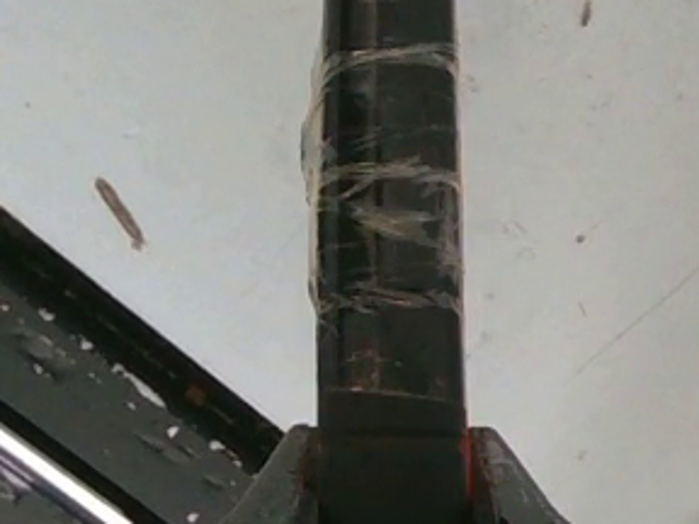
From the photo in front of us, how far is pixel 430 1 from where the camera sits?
131 millimetres

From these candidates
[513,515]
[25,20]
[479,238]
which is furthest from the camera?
[479,238]

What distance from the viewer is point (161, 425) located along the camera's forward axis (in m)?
0.40

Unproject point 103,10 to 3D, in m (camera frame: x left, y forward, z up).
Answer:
(0.081, 0.356, 0.083)

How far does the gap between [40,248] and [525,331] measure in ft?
0.61

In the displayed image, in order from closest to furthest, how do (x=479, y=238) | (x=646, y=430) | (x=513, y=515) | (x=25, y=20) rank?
(x=513, y=515)
(x=25, y=20)
(x=479, y=238)
(x=646, y=430)

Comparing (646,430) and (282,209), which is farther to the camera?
(646,430)

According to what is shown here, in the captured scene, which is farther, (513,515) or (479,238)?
(479,238)

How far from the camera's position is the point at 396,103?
12.6 centimetres

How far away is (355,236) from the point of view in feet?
0.40

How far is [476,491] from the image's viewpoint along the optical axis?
0.368 feet

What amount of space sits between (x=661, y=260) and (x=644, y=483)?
0.319 feet

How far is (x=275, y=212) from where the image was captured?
1.249ft

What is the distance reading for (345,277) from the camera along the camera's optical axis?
0.396 feet

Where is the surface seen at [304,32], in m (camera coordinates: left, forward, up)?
(0.015, 0.361, 0.077)

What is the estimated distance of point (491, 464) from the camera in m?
0.12

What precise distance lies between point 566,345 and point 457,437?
294 millimetres

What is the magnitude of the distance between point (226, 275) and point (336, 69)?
0.865ft

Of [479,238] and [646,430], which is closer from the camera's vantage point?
[479,238]

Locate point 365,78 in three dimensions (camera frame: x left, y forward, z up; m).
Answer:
(-0.002, 0.127, 0.022)

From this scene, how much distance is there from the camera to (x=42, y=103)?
36.5 cm

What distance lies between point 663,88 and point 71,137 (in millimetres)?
209

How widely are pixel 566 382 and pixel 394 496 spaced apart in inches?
11.99
